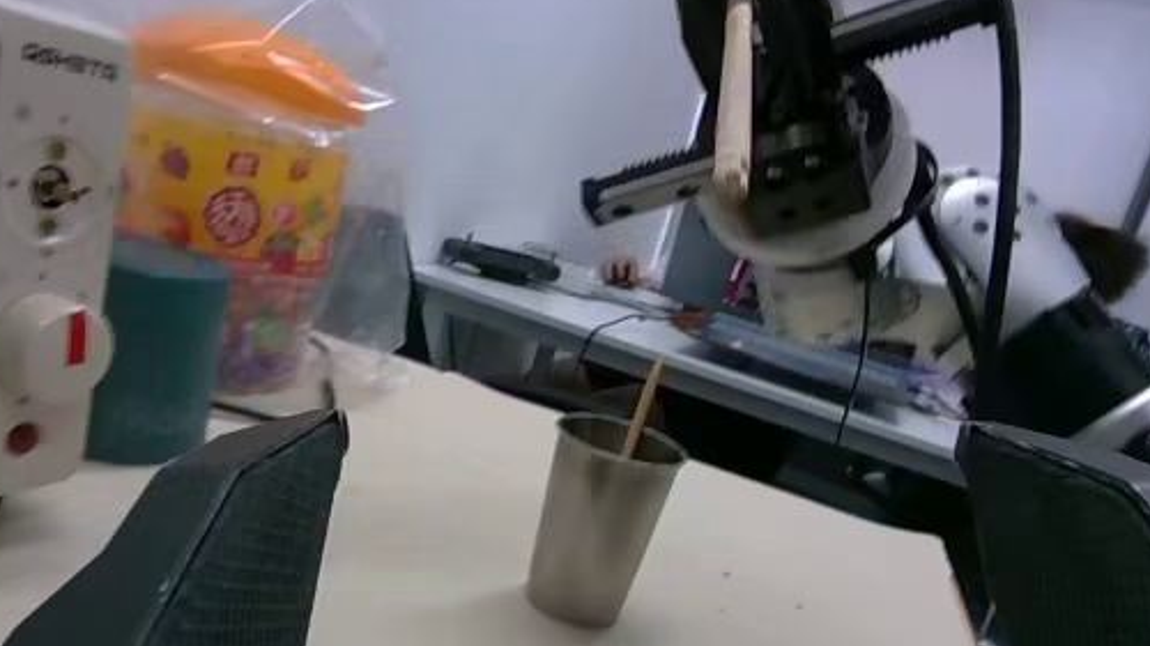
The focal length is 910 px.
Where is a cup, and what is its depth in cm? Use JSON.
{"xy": [603, 513], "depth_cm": 39.9}
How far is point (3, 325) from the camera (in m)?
0.31
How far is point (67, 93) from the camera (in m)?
0.30
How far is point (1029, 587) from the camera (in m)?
0.09
